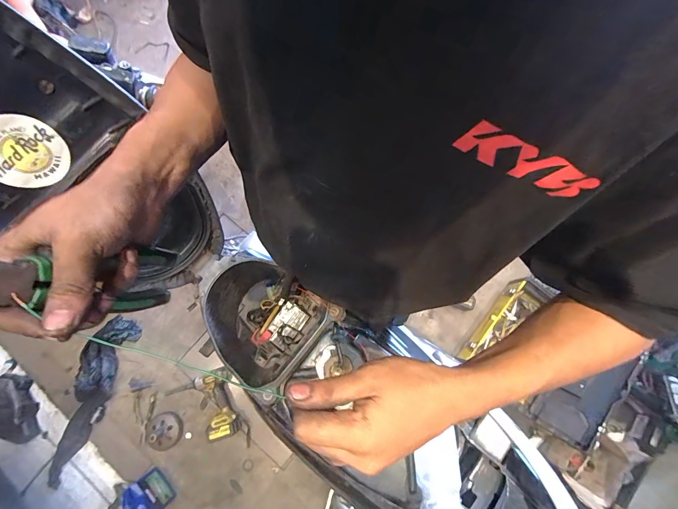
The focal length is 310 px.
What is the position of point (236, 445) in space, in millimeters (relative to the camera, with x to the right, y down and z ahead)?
(-432, 802, 1324)

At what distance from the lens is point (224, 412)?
4.199 feet

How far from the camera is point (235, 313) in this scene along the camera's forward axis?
848 mm

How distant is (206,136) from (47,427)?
185.6cm

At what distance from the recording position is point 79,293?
198mm

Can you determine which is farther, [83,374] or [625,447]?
[83,374]

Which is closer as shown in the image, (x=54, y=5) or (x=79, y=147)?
(x=79, y=147)

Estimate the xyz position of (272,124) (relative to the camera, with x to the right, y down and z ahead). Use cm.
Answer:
(-5.4, -10.7, 25.7)

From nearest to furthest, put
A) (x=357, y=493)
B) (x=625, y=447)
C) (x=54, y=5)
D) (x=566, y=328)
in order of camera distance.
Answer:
(x=566, y=328), (x=357, y=493), (x=625, y=447), (x=54, y=5)

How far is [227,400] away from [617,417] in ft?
5.453

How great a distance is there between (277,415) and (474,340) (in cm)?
102.3

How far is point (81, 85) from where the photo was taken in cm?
42.0

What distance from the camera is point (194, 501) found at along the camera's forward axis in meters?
1.297

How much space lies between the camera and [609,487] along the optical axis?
1182mm

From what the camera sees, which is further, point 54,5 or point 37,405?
point 54,5

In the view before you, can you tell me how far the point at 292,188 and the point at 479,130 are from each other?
0.164 meters

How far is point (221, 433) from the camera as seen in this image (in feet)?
4.127

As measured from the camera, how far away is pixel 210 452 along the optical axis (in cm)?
133.1

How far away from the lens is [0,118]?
39.3 centimetres

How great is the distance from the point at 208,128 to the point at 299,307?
2.015ft

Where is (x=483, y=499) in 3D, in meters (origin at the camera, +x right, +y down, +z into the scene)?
(0.242, 0.410, 0.525)

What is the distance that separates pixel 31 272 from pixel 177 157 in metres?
0.149

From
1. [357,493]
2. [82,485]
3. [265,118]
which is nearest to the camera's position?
[265,118]
